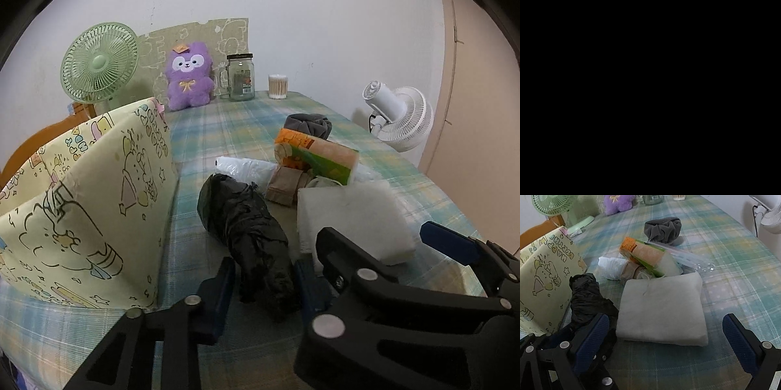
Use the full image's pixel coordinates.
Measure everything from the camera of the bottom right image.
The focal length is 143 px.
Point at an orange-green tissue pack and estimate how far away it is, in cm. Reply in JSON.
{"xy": [648, 257], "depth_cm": 14.3}
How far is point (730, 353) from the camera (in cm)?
10.3
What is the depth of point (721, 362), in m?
0.098
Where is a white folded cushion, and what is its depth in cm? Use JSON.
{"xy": [662, 312], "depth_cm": 11.9}
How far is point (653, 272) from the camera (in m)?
0.147
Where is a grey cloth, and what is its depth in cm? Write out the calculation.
Position in the image: (663, 229)
Edges: (644, 234), (680, 228)
Size in the image = sqrt((680 - 644)^2 + (234 - 228)^2) = 36 px
Actual size ≈ 5.7 cm
Depth = focal length * actual size / size in the image = 143 * 5.7 / 36 = 22.6 cm
